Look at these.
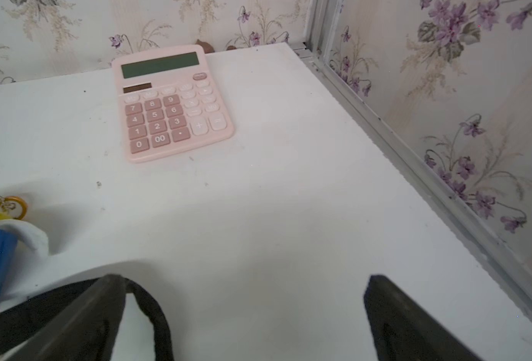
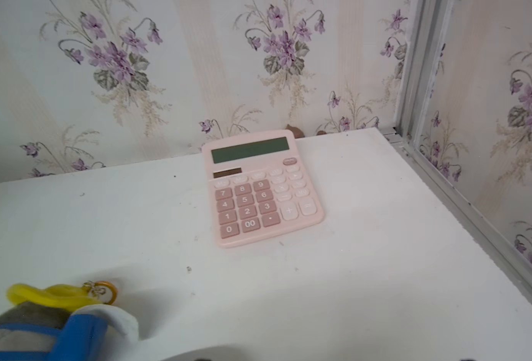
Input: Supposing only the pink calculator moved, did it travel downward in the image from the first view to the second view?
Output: yes
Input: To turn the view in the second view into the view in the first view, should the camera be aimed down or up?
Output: down
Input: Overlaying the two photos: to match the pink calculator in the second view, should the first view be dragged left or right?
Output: right
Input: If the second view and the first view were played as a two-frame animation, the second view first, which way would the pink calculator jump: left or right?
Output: left
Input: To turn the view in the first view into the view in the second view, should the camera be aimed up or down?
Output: up
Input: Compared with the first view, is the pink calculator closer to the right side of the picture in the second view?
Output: yes
